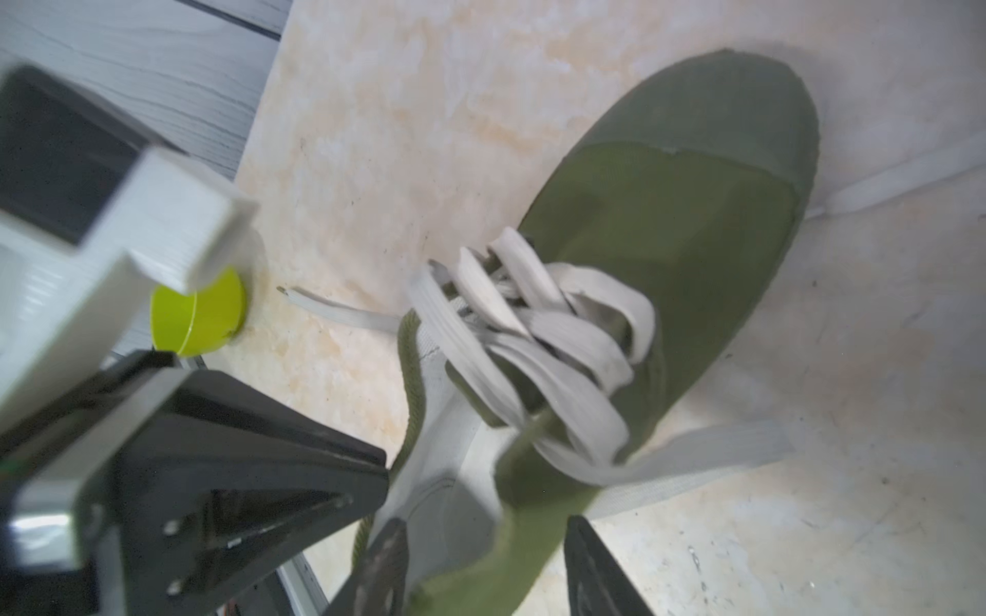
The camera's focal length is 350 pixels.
> What distance separates the shoe located at <666, 239> from the camera?
11.3 centimeters
> left or right for the shoe located at <666, 239>
right
